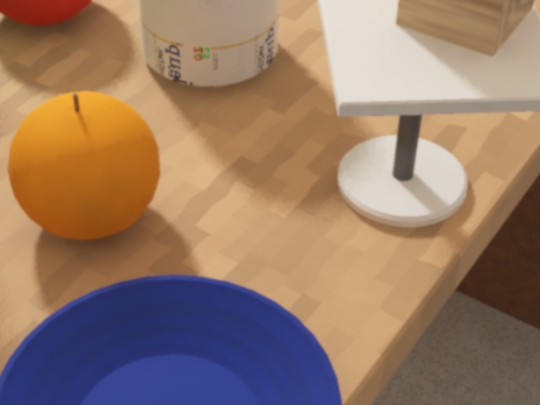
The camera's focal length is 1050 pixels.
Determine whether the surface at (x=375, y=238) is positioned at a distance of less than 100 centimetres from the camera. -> yes
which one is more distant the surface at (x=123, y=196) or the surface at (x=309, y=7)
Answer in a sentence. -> In this photo, of the surface at (x=123, y=196) and the surface at (x=309, y=7), the more distant one is the surface at (x=309, y=7).
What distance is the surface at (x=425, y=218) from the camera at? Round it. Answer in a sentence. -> The depth of the surface at (x=425, y=218) is 55 centimetres.
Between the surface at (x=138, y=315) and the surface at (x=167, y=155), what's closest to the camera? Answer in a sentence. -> Of the surface at (x=167, y=155) and the surface at (x=138, y=315), the one nearer the lens is the surface at (x=138, y=315).
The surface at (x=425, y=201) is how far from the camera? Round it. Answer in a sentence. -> The distance between the lens and the surface at (x=425, y=201) is 56 centimetres.
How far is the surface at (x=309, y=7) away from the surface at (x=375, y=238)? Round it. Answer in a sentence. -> The surface at (x=375, y=238) lies at a distance from the surface at (x=309, y=7) of about 22 centimetres.
